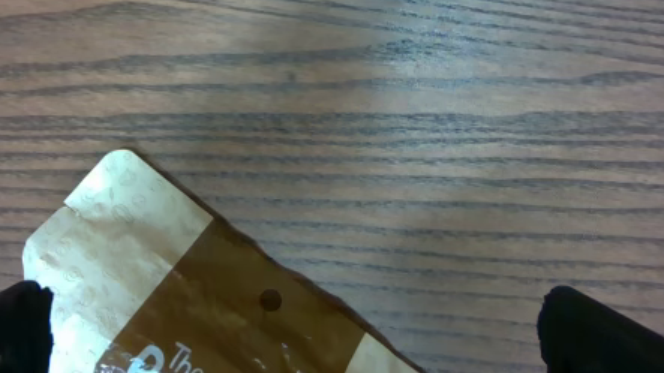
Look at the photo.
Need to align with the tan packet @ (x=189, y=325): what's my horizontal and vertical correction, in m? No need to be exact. 0.04 m to the left, 0.05 m down
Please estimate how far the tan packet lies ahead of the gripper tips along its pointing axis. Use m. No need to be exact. Approximately 0.05 m
